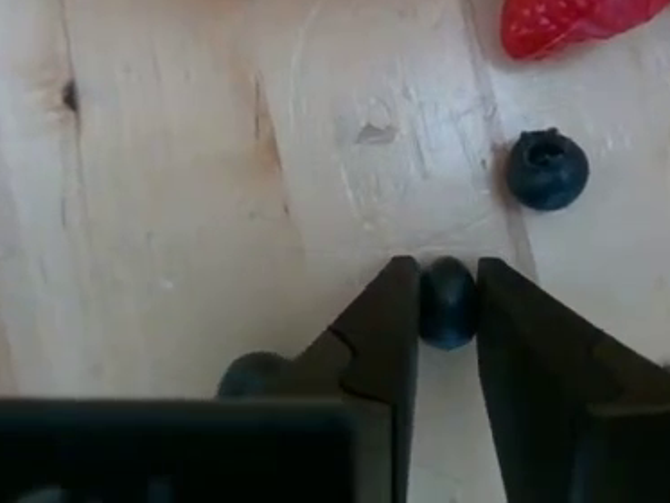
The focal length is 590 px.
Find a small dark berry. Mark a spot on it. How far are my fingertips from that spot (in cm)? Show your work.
Where the fingertips would meet: pixel (447, 281), depth ~ 10.9 cm
Small dark berry: pixel (444, 302), depth ~ 10.0 cm
Forward = object depth - fingertip depth = 10.0 - 10.9 = -0.9 cm
Right of the fingertips ~ -0.1 cm
Down from the fingertips ~ 0.2 cm
Distance = sqrt(forward**2 + right**2 + down**2) = sqrt((-0.9)**2 + (-0.1)**2 + 0.2**2) = 0.9 cm
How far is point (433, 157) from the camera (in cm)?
10.8
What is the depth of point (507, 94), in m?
0.112
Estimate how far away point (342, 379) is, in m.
0.062
